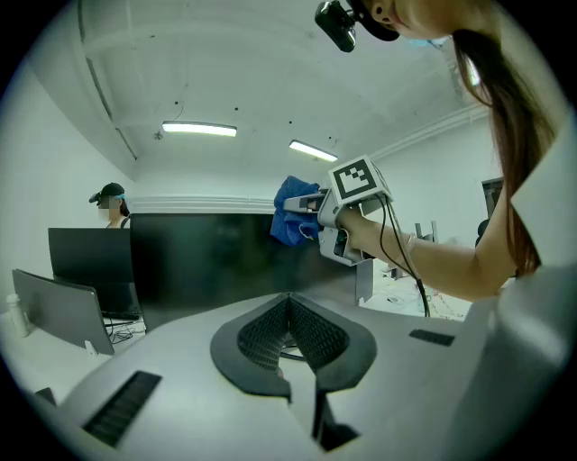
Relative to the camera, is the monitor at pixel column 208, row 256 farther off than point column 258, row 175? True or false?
False
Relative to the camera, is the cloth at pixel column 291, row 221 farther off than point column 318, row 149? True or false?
False
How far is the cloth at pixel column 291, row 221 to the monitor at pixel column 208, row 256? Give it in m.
Best guess: 0.182m.
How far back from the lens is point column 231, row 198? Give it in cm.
The camera is 289.6cm from point column 231, row 198.
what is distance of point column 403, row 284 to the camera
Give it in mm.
The camera is 747mm from point column 403, row 284.
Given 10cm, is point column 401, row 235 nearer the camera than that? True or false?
False
